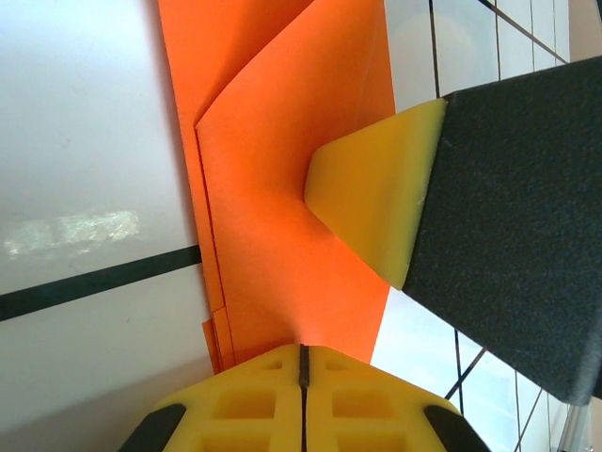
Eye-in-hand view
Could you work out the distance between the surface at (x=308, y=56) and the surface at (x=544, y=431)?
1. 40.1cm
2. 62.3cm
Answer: 1
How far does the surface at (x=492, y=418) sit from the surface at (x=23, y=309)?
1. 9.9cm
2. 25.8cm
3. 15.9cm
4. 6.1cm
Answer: 2
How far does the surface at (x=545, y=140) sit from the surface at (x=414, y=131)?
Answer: 2.1cm
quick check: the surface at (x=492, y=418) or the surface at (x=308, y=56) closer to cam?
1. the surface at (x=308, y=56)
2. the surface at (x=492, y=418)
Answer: 1
